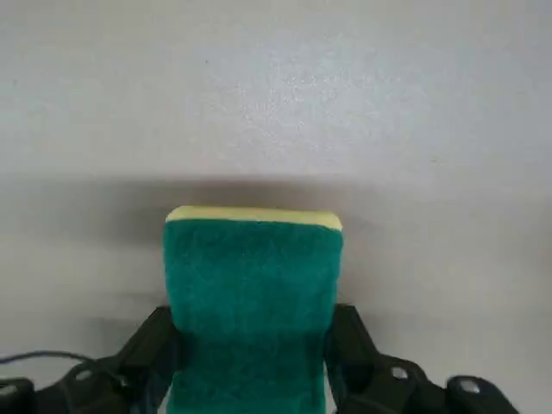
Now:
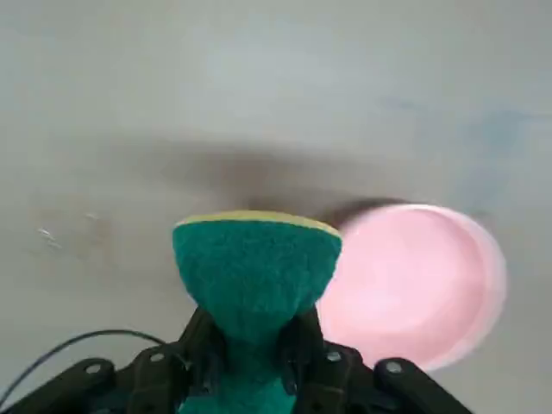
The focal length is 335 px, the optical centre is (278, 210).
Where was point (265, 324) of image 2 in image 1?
moved
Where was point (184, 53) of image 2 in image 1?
out of view
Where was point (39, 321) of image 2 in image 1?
out of view
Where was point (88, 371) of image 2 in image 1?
on the gripper
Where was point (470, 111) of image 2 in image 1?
out of view
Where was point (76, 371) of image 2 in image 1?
on the gripper
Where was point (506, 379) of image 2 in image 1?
out of view
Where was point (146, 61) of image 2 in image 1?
out of view
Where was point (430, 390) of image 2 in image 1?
on the gripper
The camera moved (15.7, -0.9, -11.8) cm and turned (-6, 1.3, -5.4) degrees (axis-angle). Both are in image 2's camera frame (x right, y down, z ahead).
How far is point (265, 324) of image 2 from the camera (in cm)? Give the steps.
In image 1: it moved, so can't triangulate
Depth ≈ 12.2 cm
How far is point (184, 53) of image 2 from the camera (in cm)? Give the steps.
In image 1: out of view, so can't triangulate
Depth ≈ 23.9 cm
